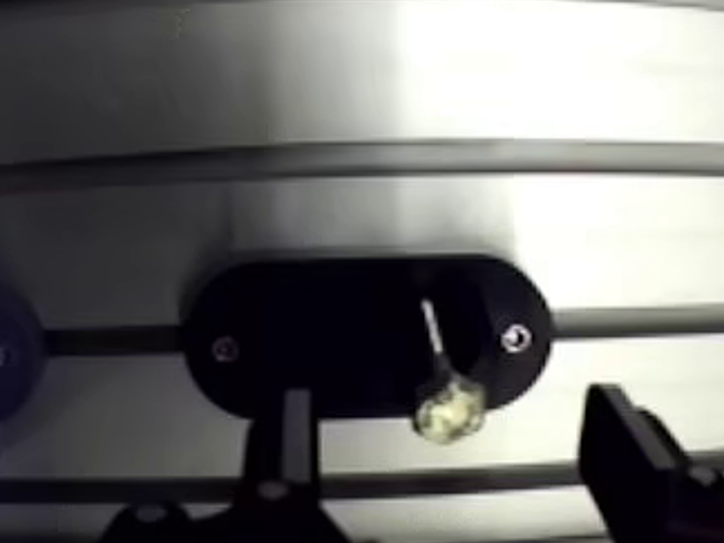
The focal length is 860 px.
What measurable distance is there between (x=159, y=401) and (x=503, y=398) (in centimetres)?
10.1

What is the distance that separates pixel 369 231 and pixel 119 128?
0.247 ft

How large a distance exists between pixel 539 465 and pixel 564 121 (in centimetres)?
10.9

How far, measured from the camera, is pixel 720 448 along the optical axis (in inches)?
10.49

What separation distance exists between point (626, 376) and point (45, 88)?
0.19m

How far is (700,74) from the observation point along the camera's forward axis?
235 millimetres

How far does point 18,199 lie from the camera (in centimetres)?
23.1

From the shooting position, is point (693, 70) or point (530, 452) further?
point (530, 452)

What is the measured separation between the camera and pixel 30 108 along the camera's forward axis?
0.739 ft

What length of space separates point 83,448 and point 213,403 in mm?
49

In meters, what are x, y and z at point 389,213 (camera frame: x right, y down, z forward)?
(0.008, -0.016, 0.239)

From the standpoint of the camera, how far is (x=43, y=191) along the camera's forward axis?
0.758 feet

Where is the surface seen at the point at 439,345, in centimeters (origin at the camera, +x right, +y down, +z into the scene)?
(2.0, 1.9, 21.8)

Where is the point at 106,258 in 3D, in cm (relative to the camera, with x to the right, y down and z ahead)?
(-7.2, -0.4, 23.7)

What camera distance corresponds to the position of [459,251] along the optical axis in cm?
24.2

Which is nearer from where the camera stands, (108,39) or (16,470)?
(108,39)

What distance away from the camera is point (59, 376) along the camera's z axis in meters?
0.24

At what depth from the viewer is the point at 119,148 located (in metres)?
0.23

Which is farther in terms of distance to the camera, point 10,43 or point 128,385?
point 128,385

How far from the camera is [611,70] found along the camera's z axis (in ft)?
0.77

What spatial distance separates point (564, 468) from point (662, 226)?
3.31 inches
